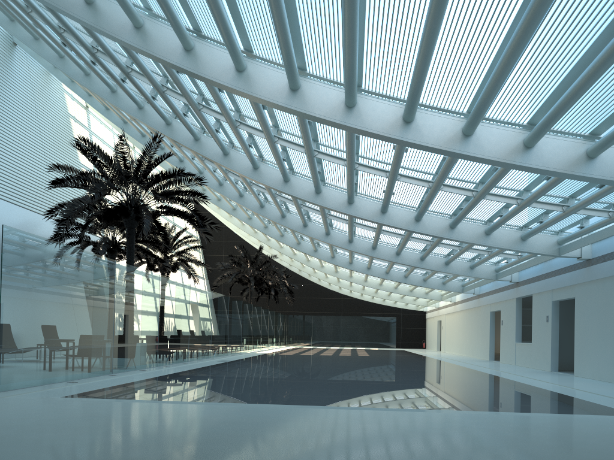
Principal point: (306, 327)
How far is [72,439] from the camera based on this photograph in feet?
15.9

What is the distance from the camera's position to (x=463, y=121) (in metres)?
8.24

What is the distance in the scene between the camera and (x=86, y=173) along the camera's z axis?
13.8 meters

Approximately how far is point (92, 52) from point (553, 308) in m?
14.8

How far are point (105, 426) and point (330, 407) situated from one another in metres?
3.22

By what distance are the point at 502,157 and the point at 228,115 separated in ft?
19.5

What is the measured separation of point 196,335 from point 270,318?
17.1 meters

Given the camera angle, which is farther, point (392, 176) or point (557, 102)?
point (392, 176)

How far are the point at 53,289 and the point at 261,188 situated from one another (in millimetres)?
9748

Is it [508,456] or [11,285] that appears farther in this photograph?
[11,285]

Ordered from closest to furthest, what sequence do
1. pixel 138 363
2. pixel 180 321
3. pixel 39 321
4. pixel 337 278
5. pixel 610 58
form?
pixel 610 58
pixel 39 321
pixel 138 363
pixel 180 321
pixel 337 278

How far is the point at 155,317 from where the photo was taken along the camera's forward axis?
14.7 metres

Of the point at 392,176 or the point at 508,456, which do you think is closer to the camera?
the point at 508,456

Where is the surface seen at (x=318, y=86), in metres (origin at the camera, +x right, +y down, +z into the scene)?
(0.19, -3.89, 8.45)

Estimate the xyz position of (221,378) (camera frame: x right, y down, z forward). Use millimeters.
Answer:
(-1967, 1190, 12032)

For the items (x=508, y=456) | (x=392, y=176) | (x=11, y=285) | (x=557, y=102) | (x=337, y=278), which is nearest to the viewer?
(x=508, y=456)

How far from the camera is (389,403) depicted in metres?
8.27

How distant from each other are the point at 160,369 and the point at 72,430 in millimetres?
9038

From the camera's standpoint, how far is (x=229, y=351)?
2371 cm

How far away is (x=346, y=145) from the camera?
1018 centimetres

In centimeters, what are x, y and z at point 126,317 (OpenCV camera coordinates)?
(-442, -23, 1279)

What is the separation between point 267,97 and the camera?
8517 millimetres

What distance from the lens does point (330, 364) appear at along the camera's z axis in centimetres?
1892
